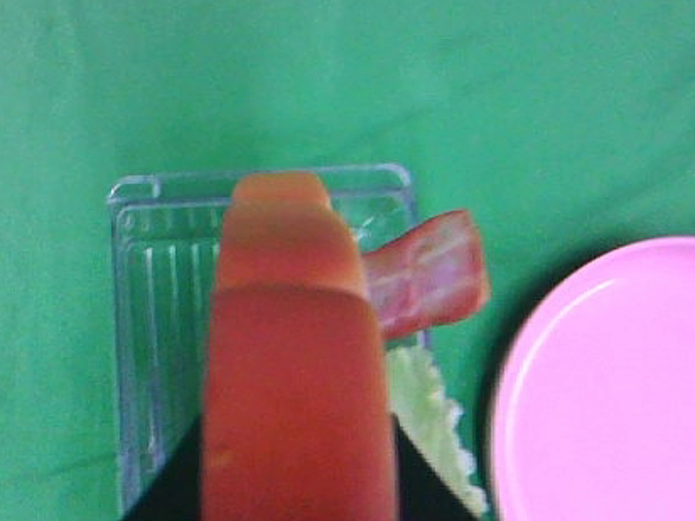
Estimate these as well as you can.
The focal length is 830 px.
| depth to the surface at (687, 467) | 0.434 m. |
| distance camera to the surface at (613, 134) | 0.460 m. |
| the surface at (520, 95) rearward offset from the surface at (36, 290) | 0.084 m. |
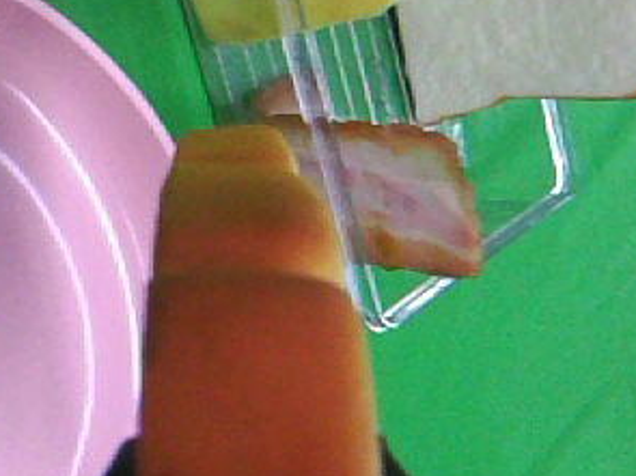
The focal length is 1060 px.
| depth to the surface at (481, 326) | 0.455 m. |
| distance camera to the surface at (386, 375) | 0.405 m. |
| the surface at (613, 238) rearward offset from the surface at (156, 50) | 0.223 m. |
